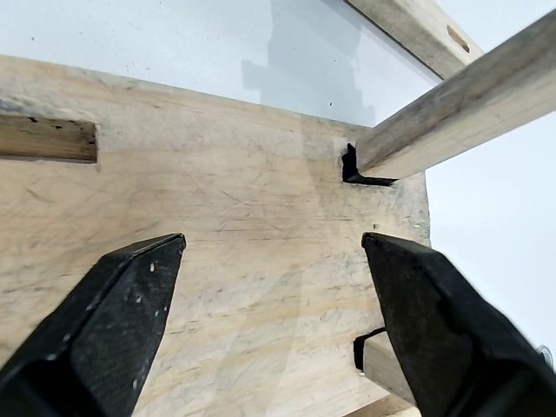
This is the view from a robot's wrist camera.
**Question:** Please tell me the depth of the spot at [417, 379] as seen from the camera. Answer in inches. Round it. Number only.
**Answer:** 3

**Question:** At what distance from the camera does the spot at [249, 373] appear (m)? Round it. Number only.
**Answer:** 0.11

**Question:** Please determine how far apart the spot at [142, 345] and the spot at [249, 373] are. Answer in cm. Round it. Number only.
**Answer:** 5

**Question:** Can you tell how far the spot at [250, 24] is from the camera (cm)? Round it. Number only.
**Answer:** 13

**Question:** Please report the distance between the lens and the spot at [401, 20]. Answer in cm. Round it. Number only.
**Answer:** 17

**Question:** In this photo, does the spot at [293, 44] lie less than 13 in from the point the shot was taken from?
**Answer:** Yep

